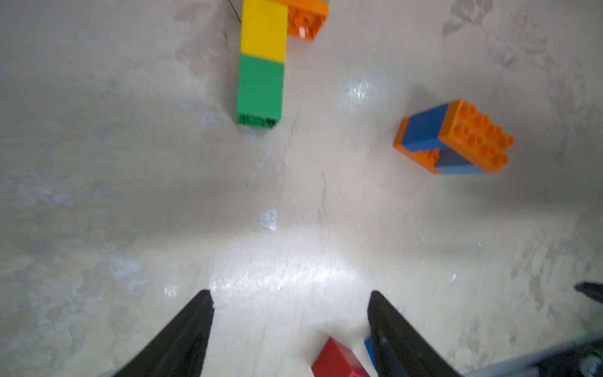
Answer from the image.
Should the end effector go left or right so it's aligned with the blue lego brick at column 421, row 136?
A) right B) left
A
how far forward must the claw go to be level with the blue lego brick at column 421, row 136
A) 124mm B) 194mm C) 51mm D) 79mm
A
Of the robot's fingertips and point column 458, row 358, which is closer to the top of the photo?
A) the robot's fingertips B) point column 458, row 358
A
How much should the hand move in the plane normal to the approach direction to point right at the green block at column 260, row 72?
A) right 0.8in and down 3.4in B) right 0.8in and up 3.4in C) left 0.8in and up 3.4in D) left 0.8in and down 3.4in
C
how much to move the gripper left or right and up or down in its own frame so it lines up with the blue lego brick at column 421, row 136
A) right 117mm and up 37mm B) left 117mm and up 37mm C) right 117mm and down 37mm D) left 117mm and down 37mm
A
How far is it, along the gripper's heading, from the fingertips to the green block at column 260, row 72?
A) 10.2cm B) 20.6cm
A
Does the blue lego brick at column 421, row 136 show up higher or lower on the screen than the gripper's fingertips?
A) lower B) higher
B
